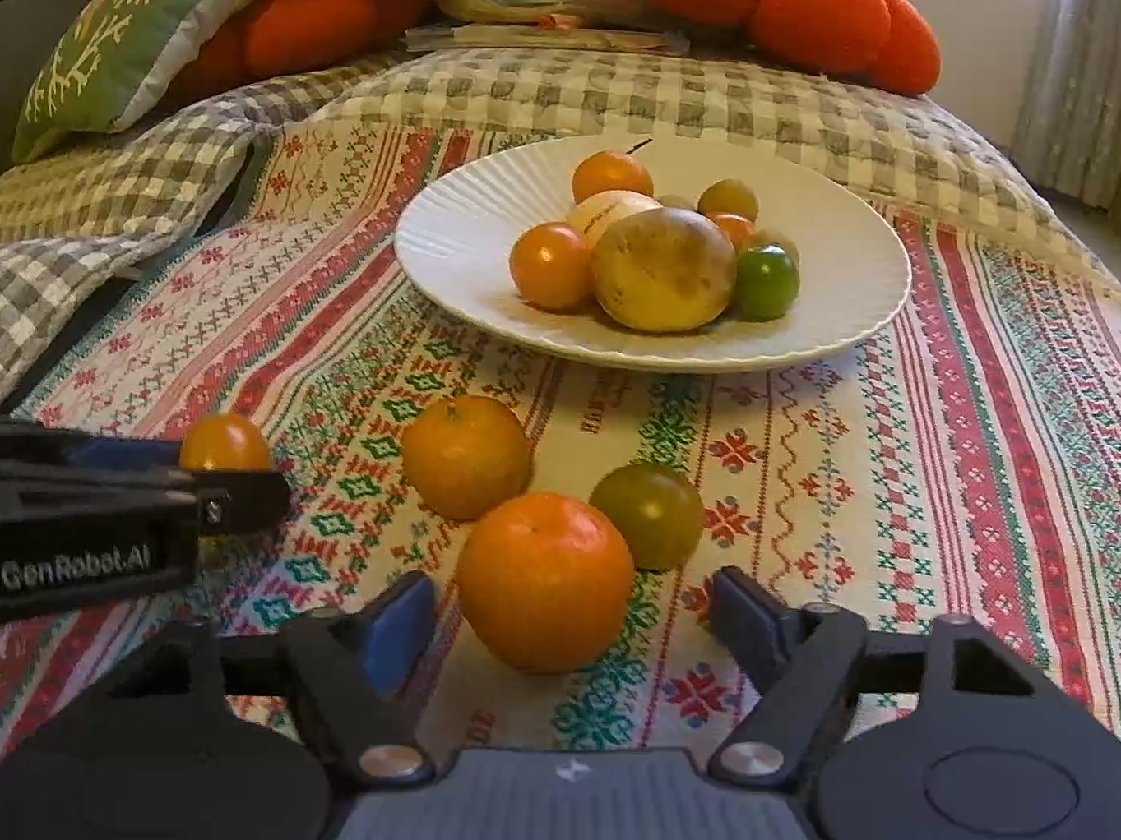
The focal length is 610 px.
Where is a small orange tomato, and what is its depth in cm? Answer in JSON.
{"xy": [223, 443], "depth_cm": 16.2}
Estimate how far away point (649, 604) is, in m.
0.162
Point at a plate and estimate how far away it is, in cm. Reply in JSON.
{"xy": [451, 243], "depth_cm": 24.2}
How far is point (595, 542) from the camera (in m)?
0.137
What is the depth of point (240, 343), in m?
0.257
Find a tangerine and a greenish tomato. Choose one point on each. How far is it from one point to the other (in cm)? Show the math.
Tangerine: pixel (467, 457), depth ~ 16.9 cm
Greenish tomato: pixel (648, 514), depth ~ 15.9 cm
Difference in the image plane ~ 5.1 cm
Depth difference = 16.9 - 15.9 = 1.0 cm
Straight-line distance = sqrt(difference in the image plane**2 + depth difference**2) = sqrt(5.1**2 + 1.0**2) = 5.2 cm
